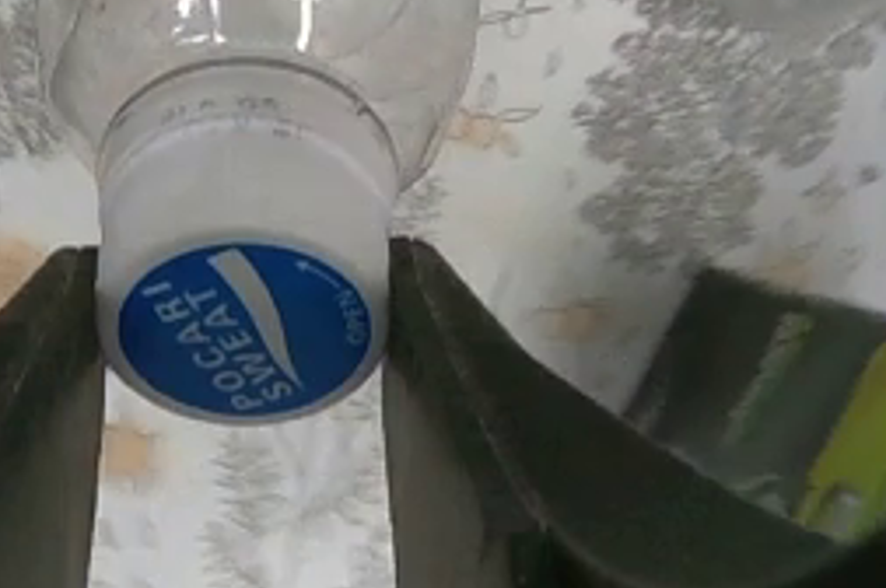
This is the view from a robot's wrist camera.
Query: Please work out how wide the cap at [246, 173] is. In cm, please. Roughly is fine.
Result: 3cm
